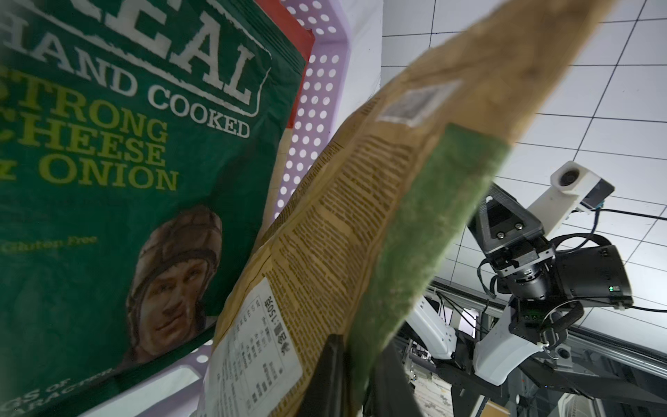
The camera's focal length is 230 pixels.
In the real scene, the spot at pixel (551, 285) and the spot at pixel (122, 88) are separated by 445 millimeters, point to point.
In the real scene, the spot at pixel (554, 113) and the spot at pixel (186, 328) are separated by 712 millimeters, point to point.
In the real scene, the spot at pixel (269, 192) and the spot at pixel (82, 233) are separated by 128 millimeters, point to point.
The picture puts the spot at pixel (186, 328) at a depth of 170 millimeters.
